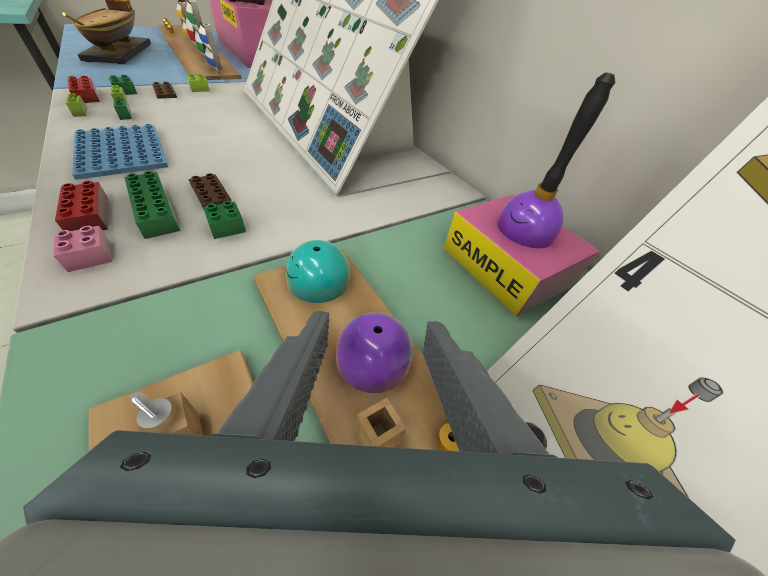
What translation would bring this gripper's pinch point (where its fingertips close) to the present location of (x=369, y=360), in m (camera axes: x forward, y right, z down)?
(-0.006, -0.005, 0.017)

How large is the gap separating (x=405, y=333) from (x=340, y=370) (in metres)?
0.053

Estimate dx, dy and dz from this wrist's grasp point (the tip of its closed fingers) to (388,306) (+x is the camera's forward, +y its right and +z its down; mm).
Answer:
(76, 9, -13)

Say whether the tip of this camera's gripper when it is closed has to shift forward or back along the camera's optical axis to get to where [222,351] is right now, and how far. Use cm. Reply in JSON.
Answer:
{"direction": "forward", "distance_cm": 2.8}

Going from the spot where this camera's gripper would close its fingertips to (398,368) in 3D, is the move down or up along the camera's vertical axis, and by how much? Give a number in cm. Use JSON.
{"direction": "down", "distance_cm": 2.4}

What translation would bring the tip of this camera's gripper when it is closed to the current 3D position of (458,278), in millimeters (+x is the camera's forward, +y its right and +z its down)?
(112, 81, -40)

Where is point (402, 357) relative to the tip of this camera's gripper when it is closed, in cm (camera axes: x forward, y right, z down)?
(0.2, 1.7, 1.6)

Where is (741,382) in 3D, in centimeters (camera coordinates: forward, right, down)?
(14.3, 16.5, 4.4)

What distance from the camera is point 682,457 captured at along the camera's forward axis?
0.154 meters

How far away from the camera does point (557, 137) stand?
339 mm

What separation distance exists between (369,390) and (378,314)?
0.053 metres

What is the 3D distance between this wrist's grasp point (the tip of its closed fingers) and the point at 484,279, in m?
0.151

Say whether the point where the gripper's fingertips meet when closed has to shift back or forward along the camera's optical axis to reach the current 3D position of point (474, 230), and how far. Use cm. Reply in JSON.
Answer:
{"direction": "forward", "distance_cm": 9.2}

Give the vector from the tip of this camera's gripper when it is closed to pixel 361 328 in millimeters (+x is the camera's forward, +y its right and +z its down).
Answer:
(2, -11, -3)

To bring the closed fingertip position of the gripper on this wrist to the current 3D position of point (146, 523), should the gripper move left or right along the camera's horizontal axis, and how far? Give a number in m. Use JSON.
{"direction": "left", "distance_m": 0.036}

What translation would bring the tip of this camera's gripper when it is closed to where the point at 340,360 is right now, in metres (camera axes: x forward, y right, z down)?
(0.007, -0.025, 0.020)

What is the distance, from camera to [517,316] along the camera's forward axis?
291 millimetres

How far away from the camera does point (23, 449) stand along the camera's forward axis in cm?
17.9

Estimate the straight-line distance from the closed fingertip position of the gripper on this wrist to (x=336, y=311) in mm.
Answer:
67

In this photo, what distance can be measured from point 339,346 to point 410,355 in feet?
0.164
